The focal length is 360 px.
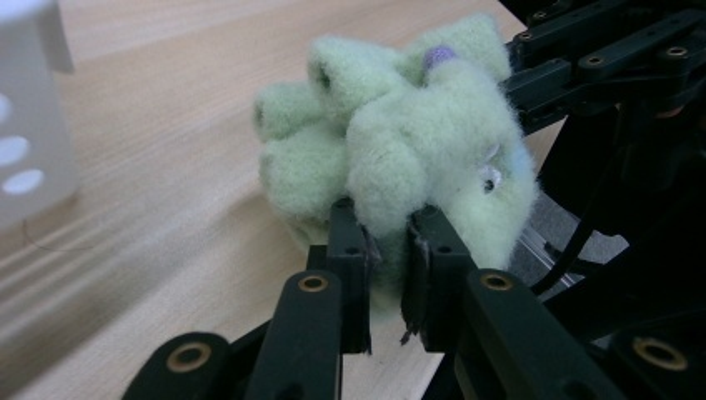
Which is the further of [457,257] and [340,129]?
[340,129]

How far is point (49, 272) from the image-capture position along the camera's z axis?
108 mm

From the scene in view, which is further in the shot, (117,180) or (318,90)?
(117,180)

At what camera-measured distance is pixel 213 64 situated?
17.4 cm

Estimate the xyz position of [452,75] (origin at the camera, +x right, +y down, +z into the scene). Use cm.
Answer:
(2.3, -3.0, 8.6)

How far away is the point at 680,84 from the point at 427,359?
135 mm

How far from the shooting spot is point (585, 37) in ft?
0.53

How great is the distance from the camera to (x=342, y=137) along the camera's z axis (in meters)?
0.09

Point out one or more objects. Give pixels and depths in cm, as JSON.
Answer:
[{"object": "toy", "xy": [392, 150], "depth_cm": 7.5}]

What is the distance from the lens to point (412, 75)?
9.8 cm

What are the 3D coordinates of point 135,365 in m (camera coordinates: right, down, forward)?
(-0.064, 0.049, 0.106)

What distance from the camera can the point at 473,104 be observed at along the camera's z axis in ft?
0.27

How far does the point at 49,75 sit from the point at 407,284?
8.9 centimetres

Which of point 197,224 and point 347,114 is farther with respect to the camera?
point 197,224

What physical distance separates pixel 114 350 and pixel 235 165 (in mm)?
78

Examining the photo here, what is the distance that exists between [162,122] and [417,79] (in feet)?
0.35

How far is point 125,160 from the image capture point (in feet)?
0.44

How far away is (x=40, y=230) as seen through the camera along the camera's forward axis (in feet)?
0.37
